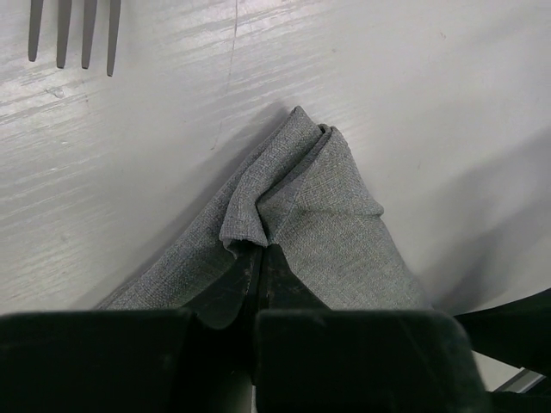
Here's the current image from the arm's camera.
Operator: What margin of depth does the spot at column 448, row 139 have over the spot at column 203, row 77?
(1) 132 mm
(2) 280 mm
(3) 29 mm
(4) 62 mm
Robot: (4) 62 mm
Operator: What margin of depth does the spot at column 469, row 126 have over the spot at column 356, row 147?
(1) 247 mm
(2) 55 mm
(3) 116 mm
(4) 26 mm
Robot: (4) 26 mm
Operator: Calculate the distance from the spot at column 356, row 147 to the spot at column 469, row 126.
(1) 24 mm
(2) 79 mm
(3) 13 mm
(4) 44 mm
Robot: (2) 79 mm
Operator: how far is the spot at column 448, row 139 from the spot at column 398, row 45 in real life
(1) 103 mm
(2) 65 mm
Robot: (2) 65 mm
